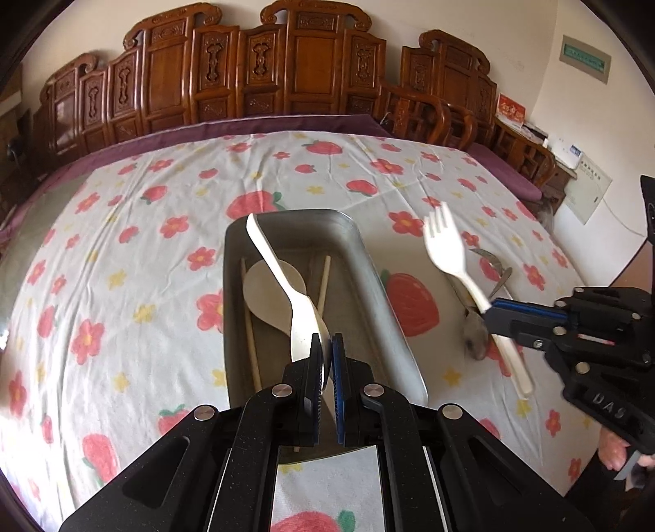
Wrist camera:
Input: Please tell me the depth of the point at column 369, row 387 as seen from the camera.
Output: I'd estimate 8.1 cm.
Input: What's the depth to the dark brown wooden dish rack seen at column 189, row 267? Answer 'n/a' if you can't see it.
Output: n/a
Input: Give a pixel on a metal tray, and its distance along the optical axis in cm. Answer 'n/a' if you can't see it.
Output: column 369, row 262, 21.0 cm
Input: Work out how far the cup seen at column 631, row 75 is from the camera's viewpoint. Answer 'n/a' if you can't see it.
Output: n/a
